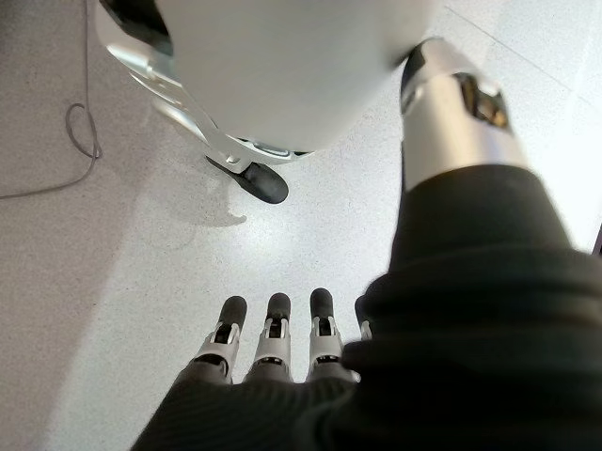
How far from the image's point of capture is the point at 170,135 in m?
0.567

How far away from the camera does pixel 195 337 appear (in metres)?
0.604

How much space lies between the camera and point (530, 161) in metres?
0.727

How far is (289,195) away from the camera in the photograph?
0.603 m
